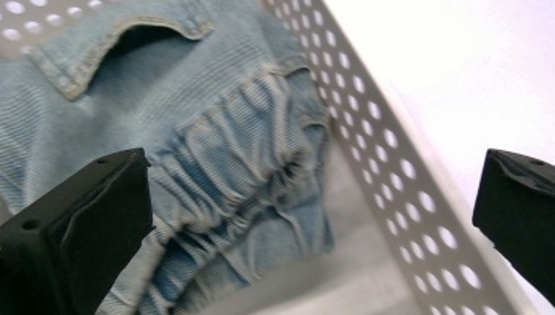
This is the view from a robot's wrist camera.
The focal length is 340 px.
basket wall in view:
True.
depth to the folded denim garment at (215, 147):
15.7 centimetres.
